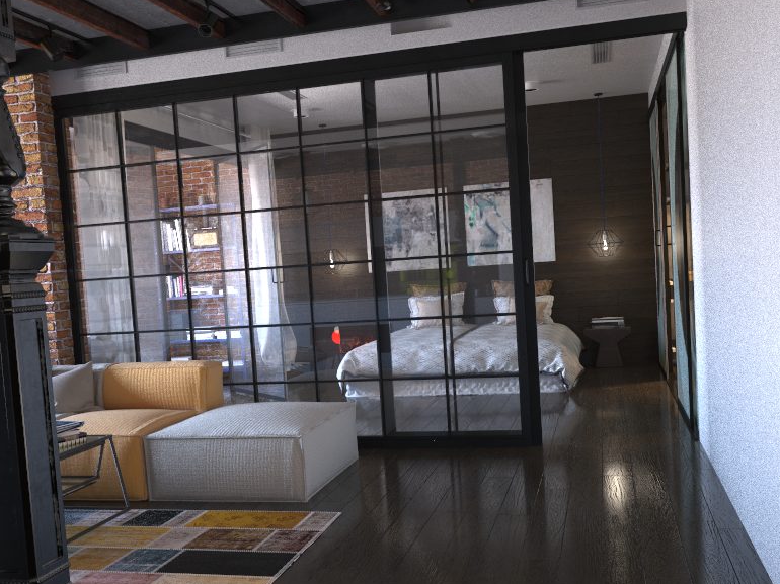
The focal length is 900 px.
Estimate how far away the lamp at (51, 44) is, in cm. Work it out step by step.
Edge pixels: (46, 30), (63, 58)
Actual size ≈ 19.6 cm
Size in the image = √((63 − 46)² + (58 − 30)²) = 33 px
Distance = focal length × actual size ÷ size in the image = 900 × 19.6 ÷ 33 = 534.5 cm
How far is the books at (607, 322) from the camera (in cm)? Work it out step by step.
Edge pixels: (590, 322), (623, 321)
Actual size ≈ 33.5 cm
Size in the image = √((623 − 590)² + (322 − 321)²) = 33 px
Distance = focal length × actual size ÷ size in the image = 900 × 33.5 ÷ 33 = 913.6 cm
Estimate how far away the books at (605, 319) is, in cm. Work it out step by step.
Edge pixels: (591, 320), (623, 318)
Actual size ≈ 32.6 cm
Size in the image = √((623 − 591)² + (320 − 318)²) = 32 px
Distance = focal length × actual size ÷ size in the image = 900 × 32.6 ÷ 32 = 916.9 cm
